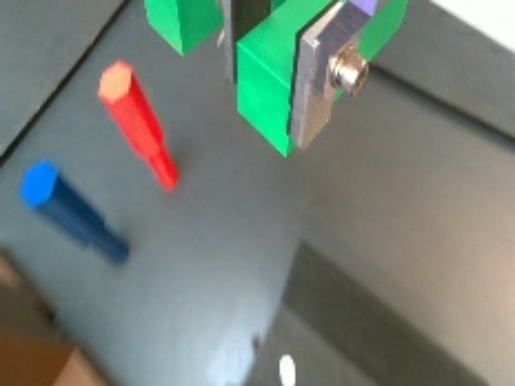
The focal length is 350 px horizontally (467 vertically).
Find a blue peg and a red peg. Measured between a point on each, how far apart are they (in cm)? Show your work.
Blue peg: pixel (43, 189), depth ≈ 19.0 cm
Red peg: pixel (120, 92), depth ≈ 20.9 cm
Gap across the image ≈ 5.6 cm
Depth gap = 20.9 − 19.0 = 1.9 cm
Distance = √(gap across the image² + depth gap²) = √(5.6² + 1.9²) = 5.9 cm
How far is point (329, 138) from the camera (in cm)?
29.4
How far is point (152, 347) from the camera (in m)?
0.251
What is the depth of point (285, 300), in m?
0.242
